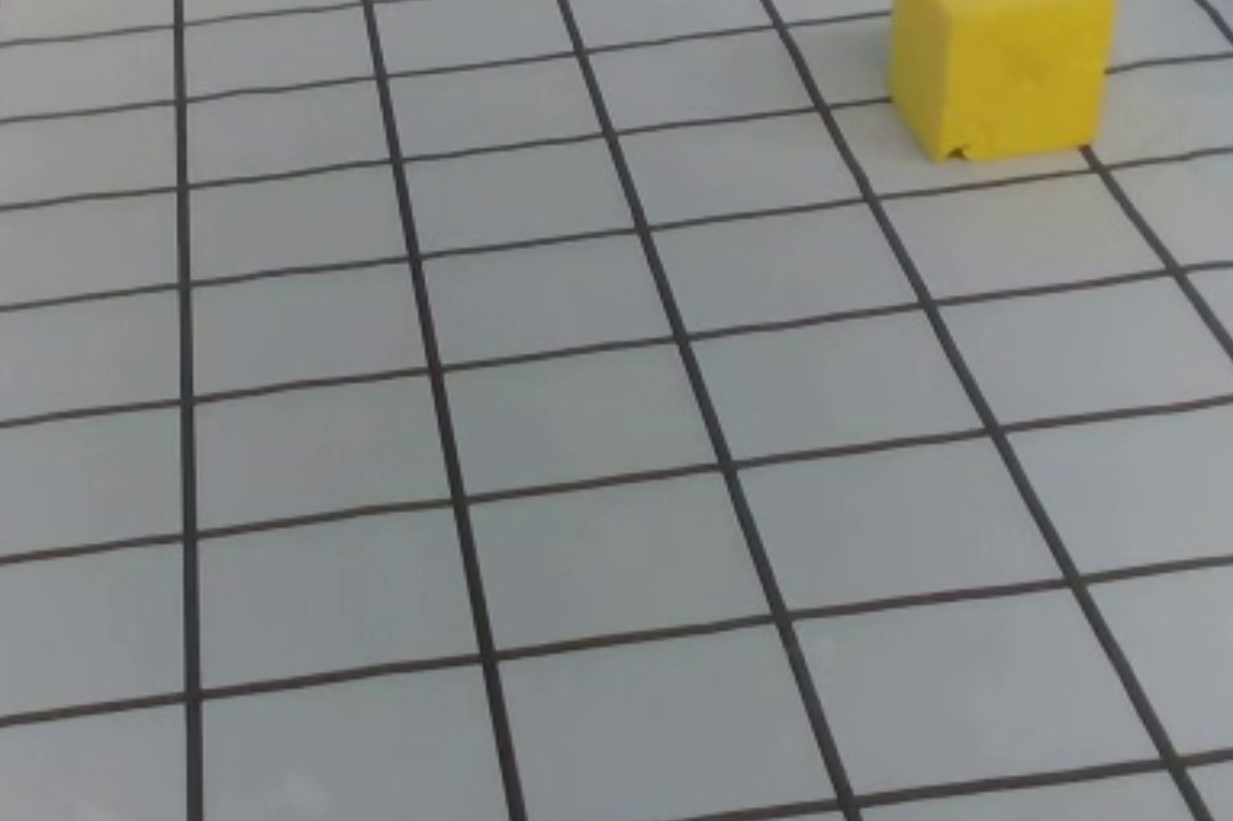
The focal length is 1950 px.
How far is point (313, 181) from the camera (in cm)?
46.4
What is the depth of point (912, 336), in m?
0.40
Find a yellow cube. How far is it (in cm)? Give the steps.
Location: (999, 49)
Edges: (893, 43), (1109, 43)
Apparent size = 1109 - 893 = 216 px
True size ≈ 4.8 cm
Distance from the camera = focal length × true size / apparent size = 1950 × 4.8 / 216 = 43.3 cm
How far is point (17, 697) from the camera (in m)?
0.33
